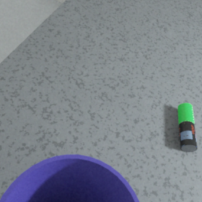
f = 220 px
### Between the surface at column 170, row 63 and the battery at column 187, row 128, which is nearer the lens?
battery at column 187, row 128

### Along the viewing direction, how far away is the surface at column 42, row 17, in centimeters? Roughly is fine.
181

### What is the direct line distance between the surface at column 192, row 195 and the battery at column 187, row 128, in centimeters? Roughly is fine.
8

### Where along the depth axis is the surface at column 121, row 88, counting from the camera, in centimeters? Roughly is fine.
35

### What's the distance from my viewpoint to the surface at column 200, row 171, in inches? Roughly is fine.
11

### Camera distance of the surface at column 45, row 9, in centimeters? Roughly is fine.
189

